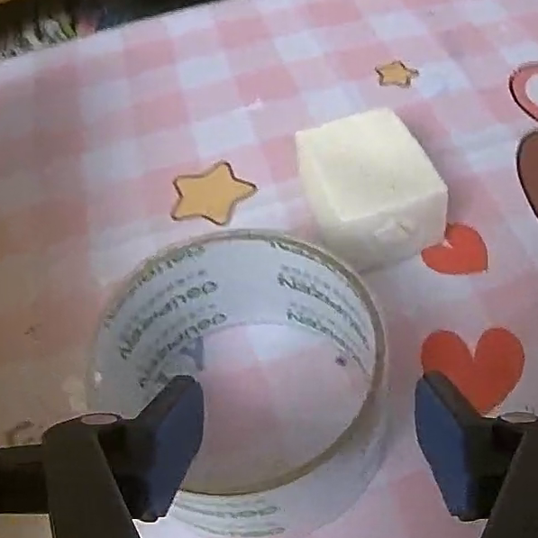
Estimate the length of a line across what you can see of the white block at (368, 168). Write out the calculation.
True size ≈ 5.7 cm
Edge pixels: (352, 116), (397, 260)
Size in the image = √((397 - 352)² + (260 - 116)²) = 151 px
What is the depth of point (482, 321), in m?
0.223
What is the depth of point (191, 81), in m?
0.324
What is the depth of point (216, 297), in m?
0.215
